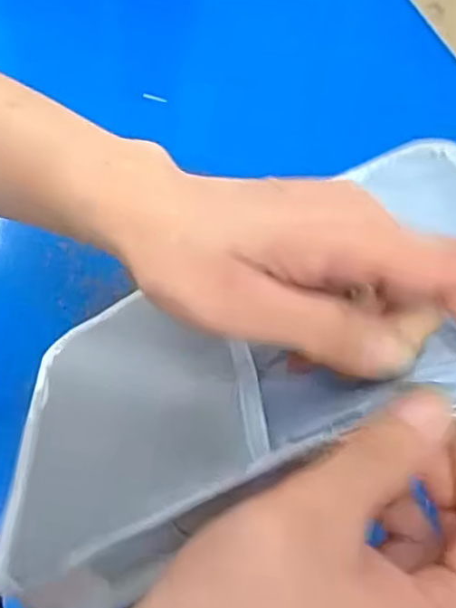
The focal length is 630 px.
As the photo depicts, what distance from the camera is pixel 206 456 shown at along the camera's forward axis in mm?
276

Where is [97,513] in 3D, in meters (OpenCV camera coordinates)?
(-0.061, 0.094, 0.281)

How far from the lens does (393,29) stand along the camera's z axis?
74.7cm

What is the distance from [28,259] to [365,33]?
504mm

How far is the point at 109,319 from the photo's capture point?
45.2 cm

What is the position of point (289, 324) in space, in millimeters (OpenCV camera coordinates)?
(20, 7, 225)

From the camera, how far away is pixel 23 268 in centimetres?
52.1

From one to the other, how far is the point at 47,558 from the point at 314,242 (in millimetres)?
183

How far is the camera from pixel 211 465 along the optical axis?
0.888ft

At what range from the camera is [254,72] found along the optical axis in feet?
2.810

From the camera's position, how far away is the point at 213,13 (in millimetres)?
837

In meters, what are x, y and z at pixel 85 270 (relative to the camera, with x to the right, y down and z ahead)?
(-0.125, -0.030, 0.523)

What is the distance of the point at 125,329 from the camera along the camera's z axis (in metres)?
0.433

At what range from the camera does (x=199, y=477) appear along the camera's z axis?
0.883 ft

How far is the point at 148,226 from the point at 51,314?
28.8cm
